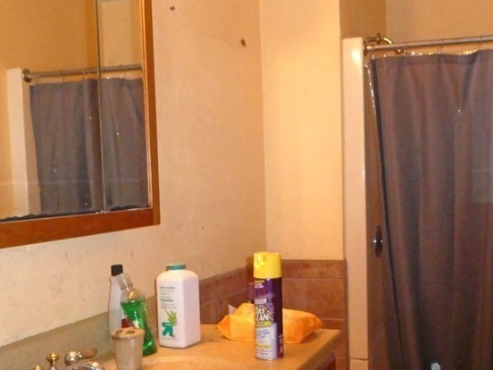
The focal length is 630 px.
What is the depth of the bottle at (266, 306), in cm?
149.9
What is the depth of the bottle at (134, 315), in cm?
156.8
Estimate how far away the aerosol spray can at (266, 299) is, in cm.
149.9
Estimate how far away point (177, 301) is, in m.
1.611
